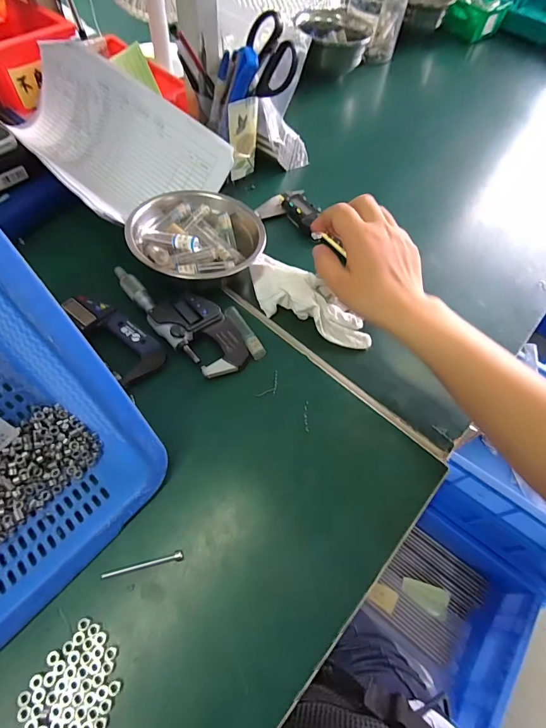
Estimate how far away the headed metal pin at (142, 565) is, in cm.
26.7
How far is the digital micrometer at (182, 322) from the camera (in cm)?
35.7
